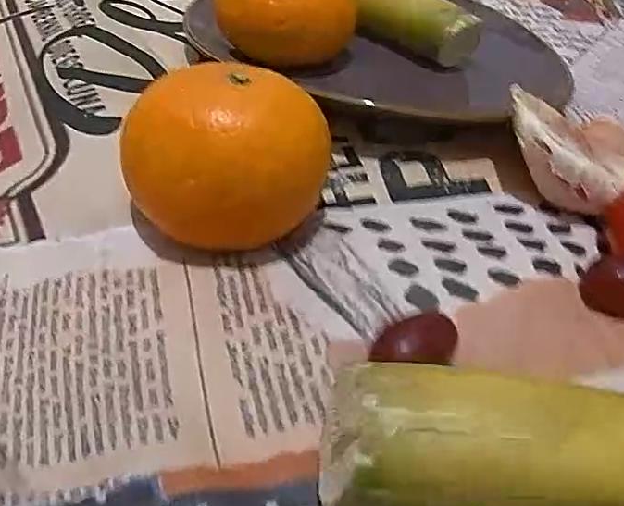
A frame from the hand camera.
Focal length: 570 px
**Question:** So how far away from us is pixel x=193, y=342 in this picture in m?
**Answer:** Pixel x=193, y=342 sits about 0.156m away.

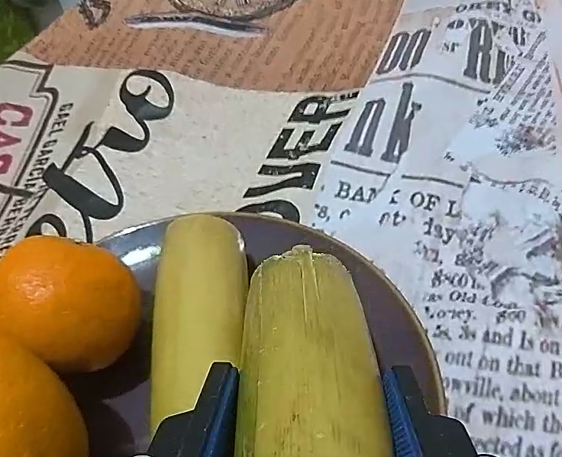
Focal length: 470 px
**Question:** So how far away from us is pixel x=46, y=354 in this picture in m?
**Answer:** Pixel x=46, y=354 sits about 0.143m away.

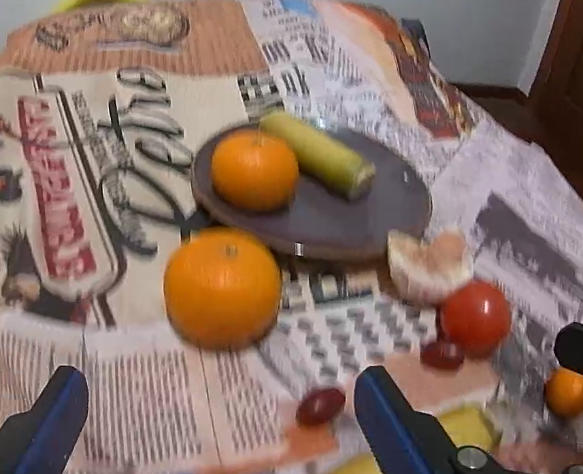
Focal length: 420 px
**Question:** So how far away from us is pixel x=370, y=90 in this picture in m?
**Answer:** Pixel x=370, y=90 sits about 0.475m away.

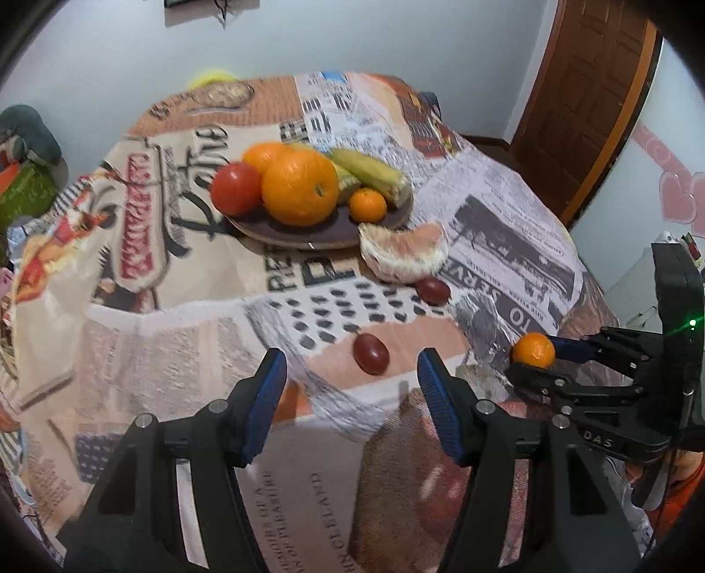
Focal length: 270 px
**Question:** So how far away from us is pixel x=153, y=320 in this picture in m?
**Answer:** Pixel x=153, y=320 sits about 0.173m away.

